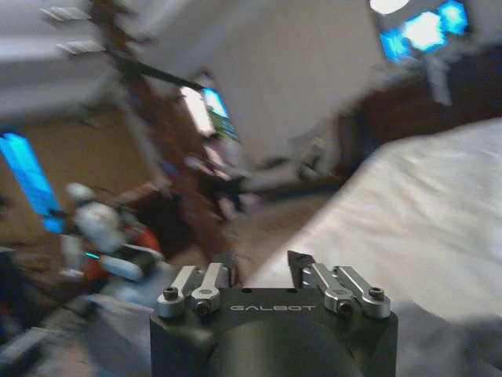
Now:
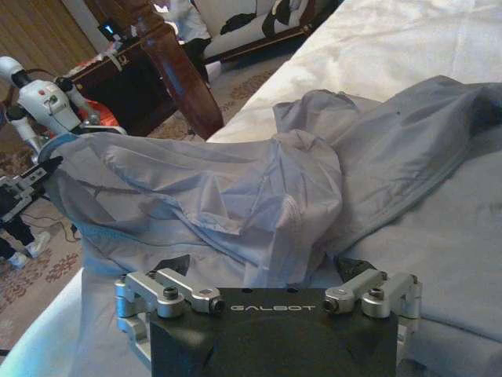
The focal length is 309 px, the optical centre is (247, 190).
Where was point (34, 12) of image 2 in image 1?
[113, 145]
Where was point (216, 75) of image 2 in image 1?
[255, 206]
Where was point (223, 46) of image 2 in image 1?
[261, 184]
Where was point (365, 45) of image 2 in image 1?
[362, 242]
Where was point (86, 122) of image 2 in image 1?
[129, 241]
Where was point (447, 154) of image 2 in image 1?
out of view
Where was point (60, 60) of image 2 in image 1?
[121, 181]
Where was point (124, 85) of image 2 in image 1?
[169, 210]
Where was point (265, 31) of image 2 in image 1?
[299, 176]
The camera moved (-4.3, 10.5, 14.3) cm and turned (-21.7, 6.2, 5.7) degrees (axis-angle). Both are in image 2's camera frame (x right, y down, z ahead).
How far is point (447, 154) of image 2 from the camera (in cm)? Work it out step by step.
Match in image 1: out of view, so can't triangulate
Estimated depth ~ 24.2 cm
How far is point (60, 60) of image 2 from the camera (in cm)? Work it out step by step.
Match in image 1: (121, 181)
Lens distortion: small
With the camera's turn undone = (121, 181) rotated by (21.7, -6.2, -5.7) degrees = (60, 69)
Disparity in y = 69 - 60 = 9 px, too small to triangulate
Estimated depth ~ 441.8 cm
